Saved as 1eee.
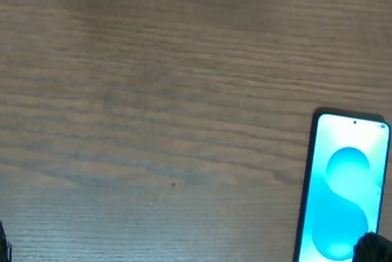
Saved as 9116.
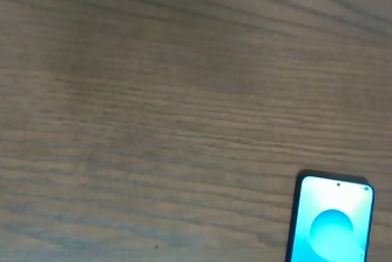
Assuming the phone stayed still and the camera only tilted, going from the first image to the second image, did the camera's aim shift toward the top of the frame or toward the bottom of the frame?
toward the top of the frame
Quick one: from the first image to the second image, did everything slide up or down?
down
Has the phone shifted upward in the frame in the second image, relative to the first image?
no
